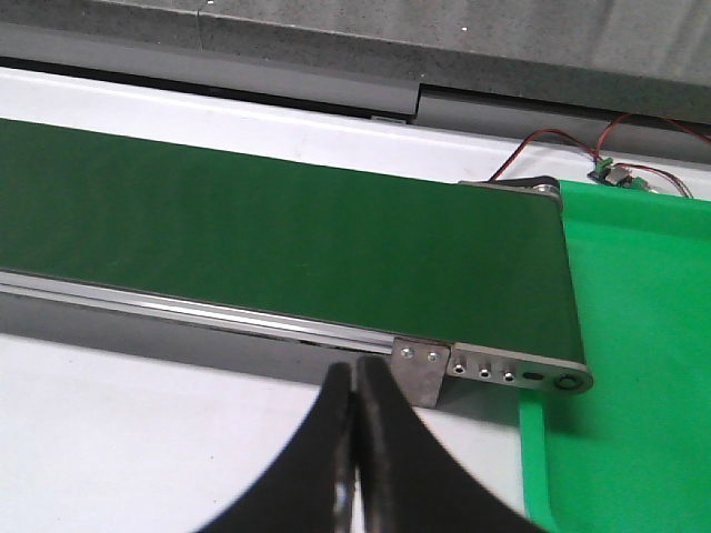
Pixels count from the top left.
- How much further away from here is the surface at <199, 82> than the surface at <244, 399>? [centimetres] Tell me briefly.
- 20 cm.
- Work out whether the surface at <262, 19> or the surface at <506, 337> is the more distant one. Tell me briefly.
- That would be the surface at <262, 19>.
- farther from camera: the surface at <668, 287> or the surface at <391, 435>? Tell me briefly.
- The farther one is the surface at <668, 287>.
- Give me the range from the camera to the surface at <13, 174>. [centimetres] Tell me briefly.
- Maybe 39 cm.
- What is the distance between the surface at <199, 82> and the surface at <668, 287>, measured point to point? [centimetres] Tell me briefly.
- roughly 47 cm
